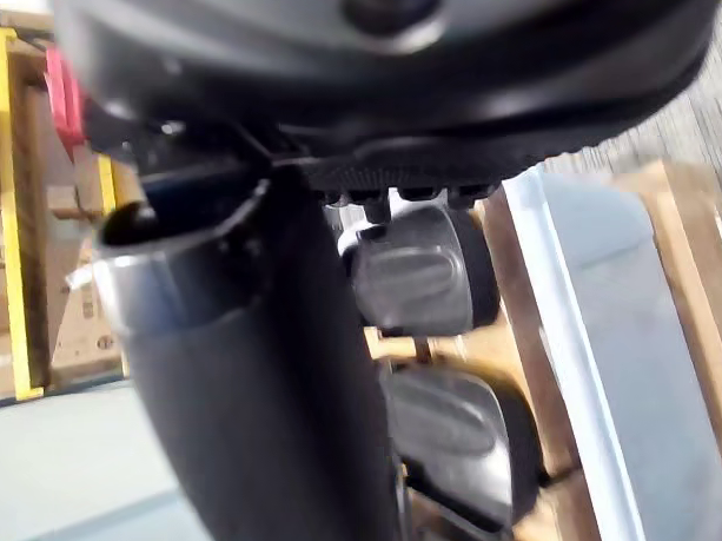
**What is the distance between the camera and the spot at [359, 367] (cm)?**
The spot at [359, 367] sits about 6.3 centimetres away.

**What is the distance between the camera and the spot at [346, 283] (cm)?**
The spot at [346, 283] sits about 6.4 centimetres away.

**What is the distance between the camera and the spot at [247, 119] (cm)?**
The spot at [247, 119] sits about 5.1 centimetres away.

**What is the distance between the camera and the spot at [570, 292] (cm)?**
The spot at [570, 292] sits about 29.7 centimetres away.

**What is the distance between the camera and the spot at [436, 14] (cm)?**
The spot at [436, 14] sits about 4.1 centimetres away.

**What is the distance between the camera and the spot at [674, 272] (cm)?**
The spot at [674, 272] sits about 47.3 centimetres away.

